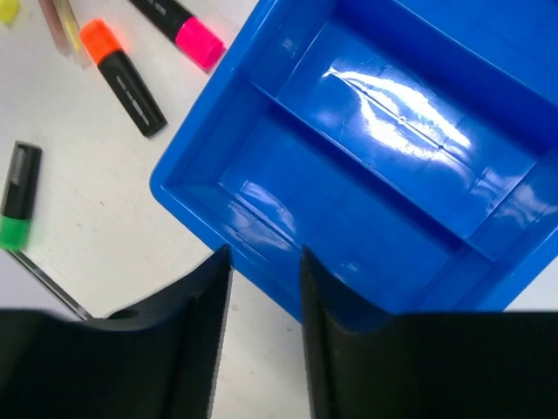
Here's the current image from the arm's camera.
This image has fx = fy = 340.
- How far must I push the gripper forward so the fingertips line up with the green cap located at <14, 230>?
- Roughly 4.4 in.
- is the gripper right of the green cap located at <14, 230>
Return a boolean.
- True
